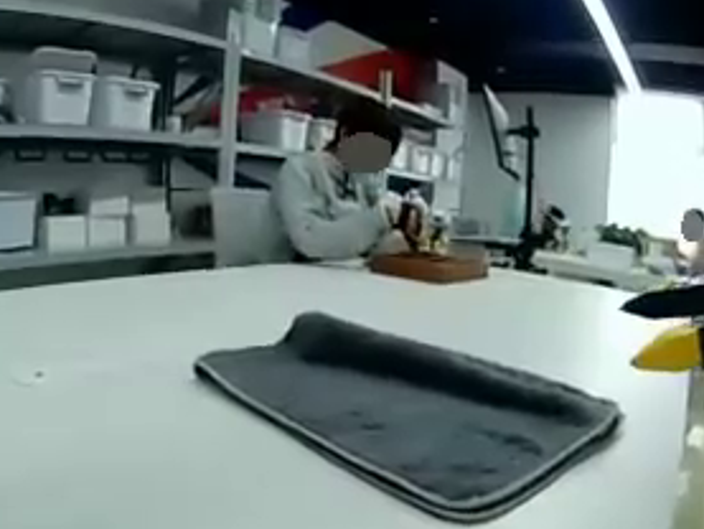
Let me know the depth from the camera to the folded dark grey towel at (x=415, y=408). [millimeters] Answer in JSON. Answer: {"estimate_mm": 497}
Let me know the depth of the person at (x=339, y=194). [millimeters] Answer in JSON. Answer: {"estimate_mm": 1883}
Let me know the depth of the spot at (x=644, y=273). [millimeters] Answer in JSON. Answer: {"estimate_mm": 3064}
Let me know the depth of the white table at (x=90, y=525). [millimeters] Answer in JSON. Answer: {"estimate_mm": 269}
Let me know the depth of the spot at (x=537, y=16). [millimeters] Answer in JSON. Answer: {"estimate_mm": 4442}
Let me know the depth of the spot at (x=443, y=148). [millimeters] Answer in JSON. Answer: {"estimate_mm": 5187}
